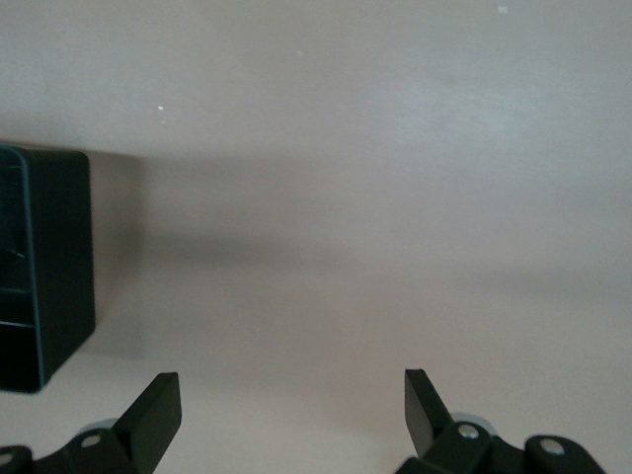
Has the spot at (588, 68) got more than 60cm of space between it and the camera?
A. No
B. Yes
A. No
